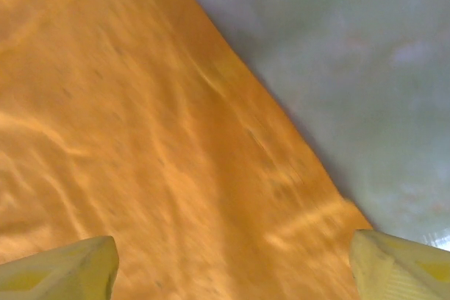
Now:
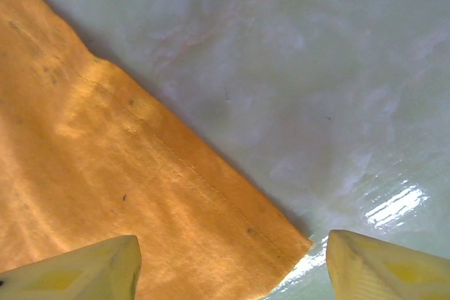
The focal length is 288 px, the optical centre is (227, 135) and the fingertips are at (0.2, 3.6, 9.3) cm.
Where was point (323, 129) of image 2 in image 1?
out of view
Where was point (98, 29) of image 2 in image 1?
[340, 160]
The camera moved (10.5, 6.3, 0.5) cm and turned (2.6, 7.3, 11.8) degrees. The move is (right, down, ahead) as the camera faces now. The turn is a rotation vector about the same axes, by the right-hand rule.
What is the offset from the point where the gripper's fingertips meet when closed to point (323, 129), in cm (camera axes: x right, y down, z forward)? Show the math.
Match in image 1: out of view, so can't triangulate
Depth ≈ 12.3 cm
Right of the camera = (x − centre x) × depth / focal length = (323 − 227) × 12.3 / 288 = 4.1 cm
Down from the camera = (y − centre y) × depth / focal length = (129 − 135) × 12.3 / 288 = -0.3 cm
Offset = (right, down, depth) − fingertips = (4.1, -0.3, 12.3) − (0.2, 3.6, 9.3) = (3.9, -3.9, 3.0) cm
Is that point where the fingertips would close? no
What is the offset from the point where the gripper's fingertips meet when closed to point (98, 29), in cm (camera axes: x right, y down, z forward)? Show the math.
Match in image 1: (340, 160)
Lens distortion: small
Corrected for the turn = (340, 160) rotated by (-2.6, -7.3, -11.8) degrees = (304, 153)
Parallax in x = 304 − 98 = 206 px
Pixels from centre = 304 − 227 = 77 px
Depth = (focal length × move right − pixels from centre × move ahead) / parallax = (288 × 10.5 − 77 × 0.5) / 206 = (3024 − 38.5) / 206 = 2985.5 / 206 = 14.5 cm
Right of the camera = (x − centre x) × depth / focal length = (98 − 227) × 14.5 / 288 = -6.5 cm
Down from the camera = (y − centre y) × depth / focal length = (29 − 135) × 14.5 / 288 = -5.3 cm
Offset = (right, down, depth) − fingertips = (-6.5, -5.3, 14.5) − (0.2, 3.6, 9.3) = (-6.7, -8.9, 5.2) cm
Is that point where the fingertips would close? no
